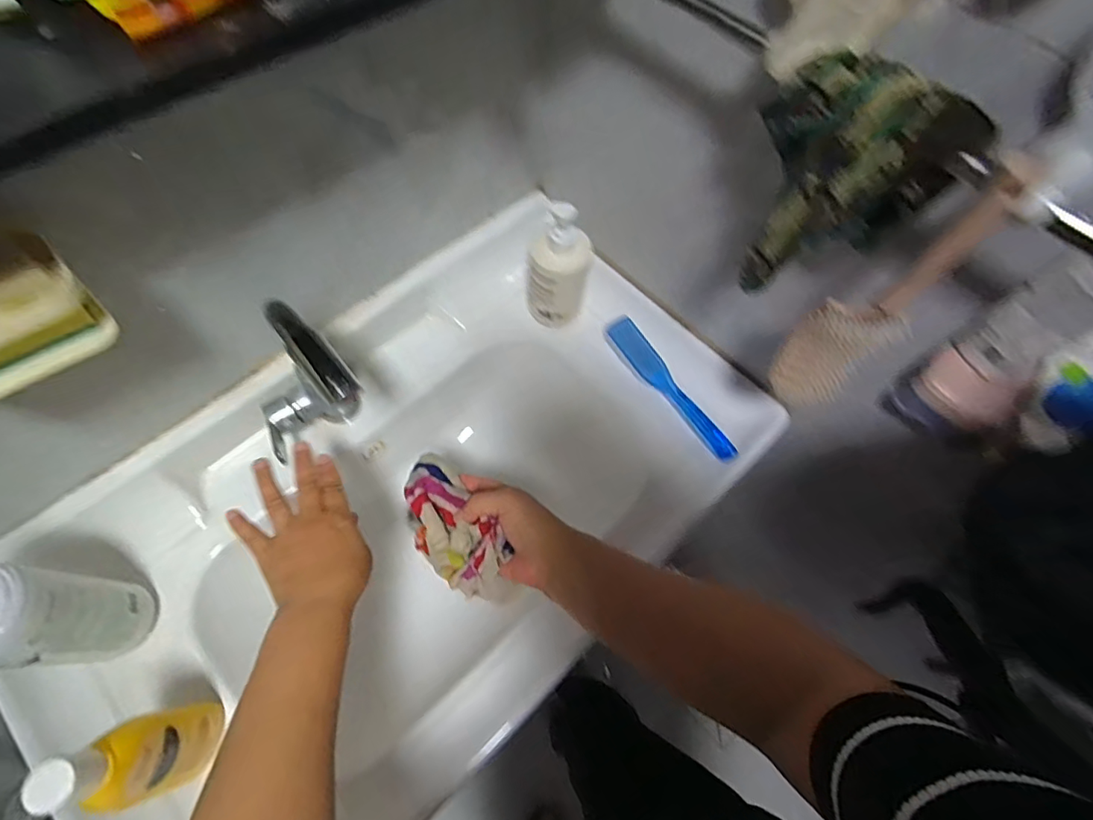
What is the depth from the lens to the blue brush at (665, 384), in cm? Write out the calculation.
Edges: (611, 322), (725, 461)
True span across the view ≈ 23.8 cm
Apparent span = √((725 − 611)² + (461 − 322)²) = 180 px
Focal length ≈ 510 px
Distance = focal length × true span / apparent span = 510 × 23.8 / 180 = 67.4 cm
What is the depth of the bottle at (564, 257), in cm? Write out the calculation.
Edges: (573, 205), (543, 325)
True span across the view ≈ 15.7 cm
Apparent span = √((573 − 543)² + (325 − 205)²) = 124 px
Distance = focal length × true span / apparent span = 510 × 15.7 / 124 = 64.6 cm
